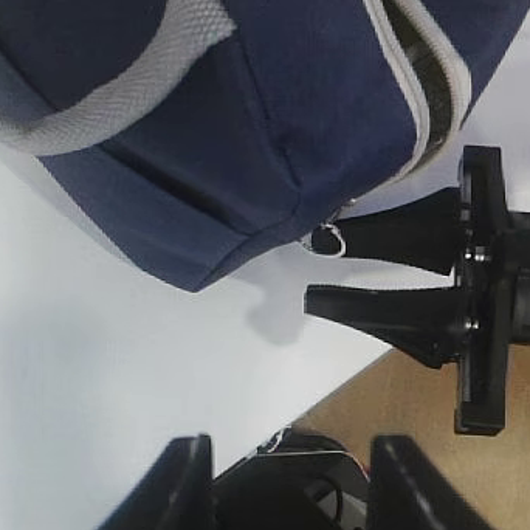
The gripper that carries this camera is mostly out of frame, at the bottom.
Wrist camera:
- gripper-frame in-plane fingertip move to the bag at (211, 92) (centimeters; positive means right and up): [-2.5, 4.8]
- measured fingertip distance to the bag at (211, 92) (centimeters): 15.6
